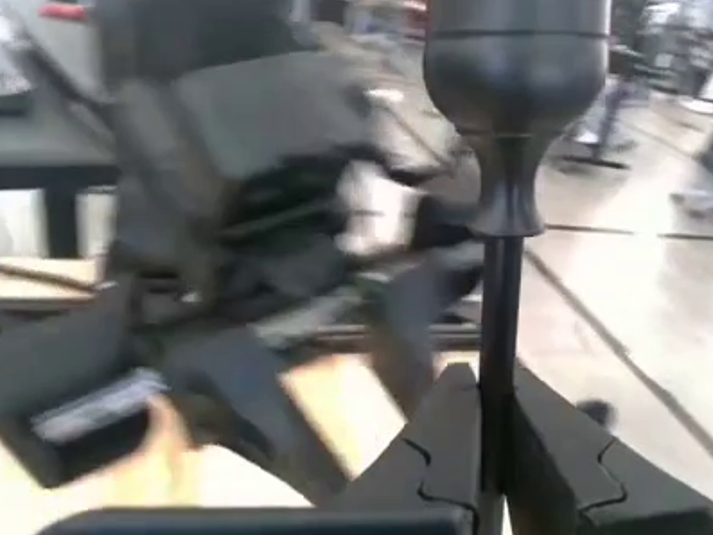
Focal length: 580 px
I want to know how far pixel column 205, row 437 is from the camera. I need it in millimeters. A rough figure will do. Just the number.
197
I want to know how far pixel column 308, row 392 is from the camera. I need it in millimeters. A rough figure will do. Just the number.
582
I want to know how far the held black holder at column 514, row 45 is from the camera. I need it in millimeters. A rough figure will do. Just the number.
80
